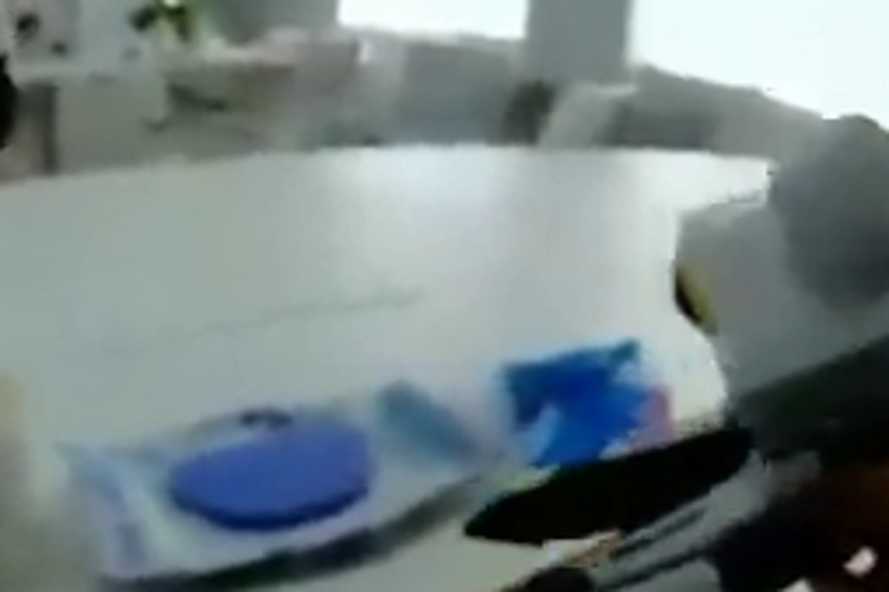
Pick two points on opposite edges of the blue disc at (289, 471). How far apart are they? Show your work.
Real size: about 10.5 cm
Edges: (173, 471), (376, 471)
Size in pixels = 376 - 173 = 203 px
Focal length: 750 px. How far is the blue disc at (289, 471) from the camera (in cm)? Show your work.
Depth = focal length * real size / size in pixels = 750 * 10.5 / 203 = 38.8 cm
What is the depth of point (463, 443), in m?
0.392
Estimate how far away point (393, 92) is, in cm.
234.6
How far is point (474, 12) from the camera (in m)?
3.389
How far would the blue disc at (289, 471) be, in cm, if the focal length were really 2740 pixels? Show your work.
Depth = focal length * real size / size in pixels = 2740 * 10.5 / 203 = 141.7 cm
